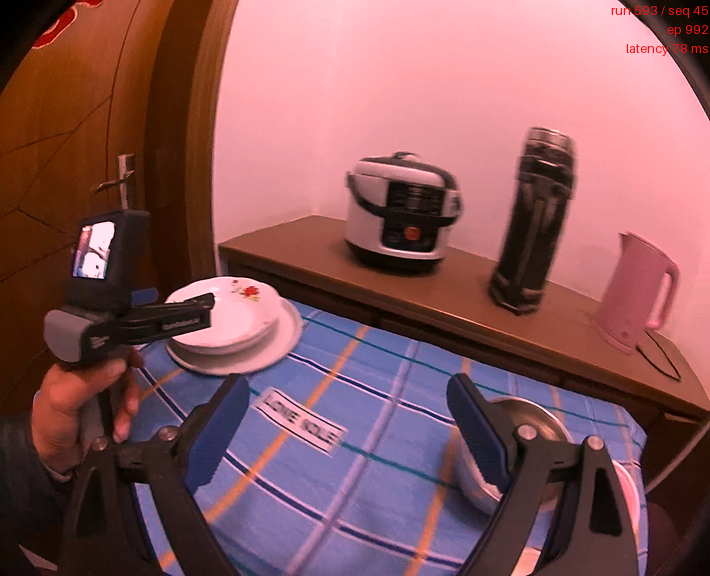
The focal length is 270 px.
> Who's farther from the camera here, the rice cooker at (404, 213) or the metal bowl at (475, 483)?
The rice cooker
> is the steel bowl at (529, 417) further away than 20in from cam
No
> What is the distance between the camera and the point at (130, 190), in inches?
16.8in
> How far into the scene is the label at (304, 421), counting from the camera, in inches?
9.9in
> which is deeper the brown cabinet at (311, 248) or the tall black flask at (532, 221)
The brown cabinet
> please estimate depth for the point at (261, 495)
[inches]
6.9in
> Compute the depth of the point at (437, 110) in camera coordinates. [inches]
22.0in
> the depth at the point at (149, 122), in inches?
14.7in
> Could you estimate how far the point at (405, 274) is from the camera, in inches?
19.0in
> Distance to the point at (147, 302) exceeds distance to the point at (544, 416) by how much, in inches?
2.0in
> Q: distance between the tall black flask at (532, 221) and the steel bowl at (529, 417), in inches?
11.1in
